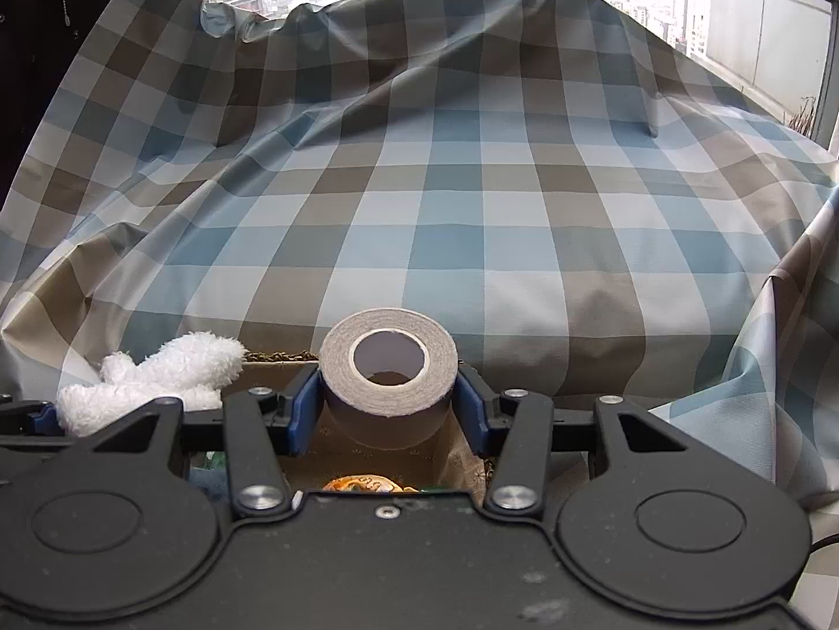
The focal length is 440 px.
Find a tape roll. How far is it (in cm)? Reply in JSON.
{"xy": [386, 362], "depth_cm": 15.3}
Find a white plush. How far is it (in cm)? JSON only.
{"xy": [193, 365], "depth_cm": 20.1}
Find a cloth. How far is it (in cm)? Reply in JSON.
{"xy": [499, 157], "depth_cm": 49.0}
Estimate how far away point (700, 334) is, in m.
0.269
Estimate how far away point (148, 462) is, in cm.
6.5
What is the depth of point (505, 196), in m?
0.423
